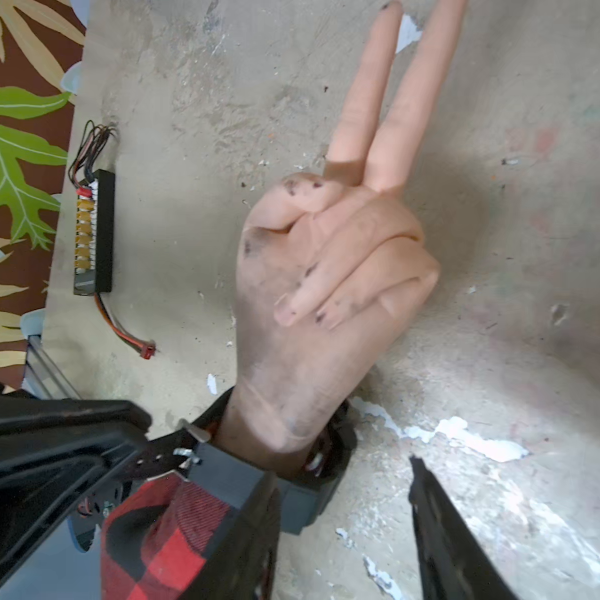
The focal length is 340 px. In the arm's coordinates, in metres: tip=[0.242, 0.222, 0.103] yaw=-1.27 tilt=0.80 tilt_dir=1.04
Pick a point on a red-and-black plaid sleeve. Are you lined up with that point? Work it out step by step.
Red-and-black plaid sleeve: pixel (160, 534)
Spot straight below the gripper: (451, 422)
Gap right in the image ~ -0.110 m
Gap up in the image ~ -0.047 m
Image right, in the arm's axes = (cos(yaw), sin(yaw)) = (cos(-1.27), sin(-1.27)) = (0.296, -0.955)
Image up, in the arm's axes = (-sin(yaw), cos(yaw)) = (0.955, 0.296)
Move = gap right * image right + gap up * image up = -0.110 * (0.296, -0.955) + (-0.047) * (0.955, 0.296) = (-0.077, 0.091) m
Target = tip + move = (0.242, 0.222) + (-0.077, 0.091) = (0.165, 0.313) m
Distance to move = sqrt((-0.077)**2 + 0.091**2) = 0.119 m
Lined up (within 0.02 m)? 0.119 >= 0.02, so no
